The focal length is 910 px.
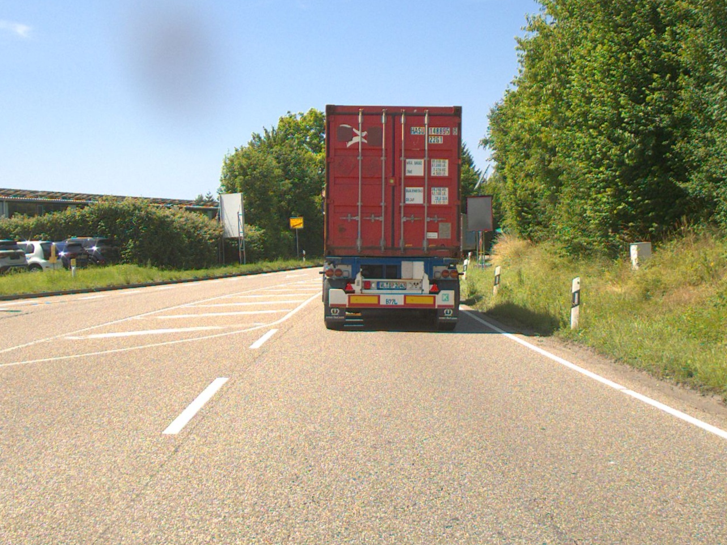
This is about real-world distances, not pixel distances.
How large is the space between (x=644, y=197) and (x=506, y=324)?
6309 millimetres

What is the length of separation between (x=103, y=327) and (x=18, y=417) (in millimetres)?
8752

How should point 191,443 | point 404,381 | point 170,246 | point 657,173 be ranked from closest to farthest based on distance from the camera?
point 191,443
point 404,381
point 657,173
point 170,246

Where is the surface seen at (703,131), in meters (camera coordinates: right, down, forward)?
(7.18, -2.84, 19.40)

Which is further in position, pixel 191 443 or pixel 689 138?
pixel 689 138

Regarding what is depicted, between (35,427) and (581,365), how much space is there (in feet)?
23.6

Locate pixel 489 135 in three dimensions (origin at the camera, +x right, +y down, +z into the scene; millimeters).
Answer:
(8030, -8353, 58408)

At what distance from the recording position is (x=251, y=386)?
994 cm

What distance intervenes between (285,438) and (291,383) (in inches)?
115

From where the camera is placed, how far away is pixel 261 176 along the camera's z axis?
6151cm

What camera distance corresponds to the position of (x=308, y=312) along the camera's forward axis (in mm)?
21013

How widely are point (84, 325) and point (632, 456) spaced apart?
12.7 metres

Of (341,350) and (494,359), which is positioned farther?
(341,350)

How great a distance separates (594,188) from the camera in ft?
79.9

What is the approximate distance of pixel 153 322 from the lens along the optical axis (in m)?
17.9

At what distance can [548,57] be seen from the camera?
2612 centimetres

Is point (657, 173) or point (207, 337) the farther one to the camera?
point (657, 173)

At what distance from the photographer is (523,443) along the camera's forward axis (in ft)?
23.9

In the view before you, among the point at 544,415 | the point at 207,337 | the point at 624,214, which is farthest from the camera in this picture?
the point at 624,214

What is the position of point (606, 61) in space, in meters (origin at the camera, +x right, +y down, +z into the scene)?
(5.93, -4.91, 22.39)

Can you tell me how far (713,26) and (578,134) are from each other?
7.84 meters

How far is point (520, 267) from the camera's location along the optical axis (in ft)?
116

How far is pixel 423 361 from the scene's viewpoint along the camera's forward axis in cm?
1228
